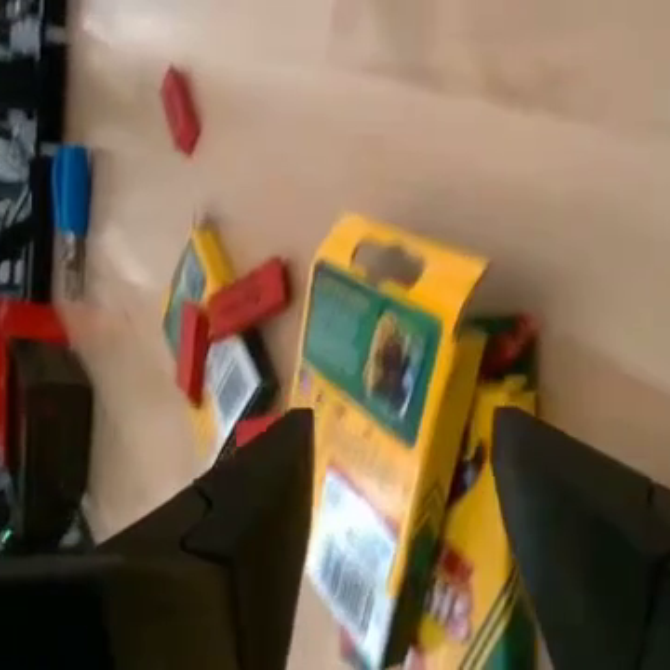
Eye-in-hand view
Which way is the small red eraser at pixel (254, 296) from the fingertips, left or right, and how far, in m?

Left by 0.051 m.

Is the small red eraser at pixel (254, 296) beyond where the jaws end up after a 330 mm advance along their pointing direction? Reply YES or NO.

NO.

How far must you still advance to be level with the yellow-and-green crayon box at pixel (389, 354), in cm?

4.8 cm.

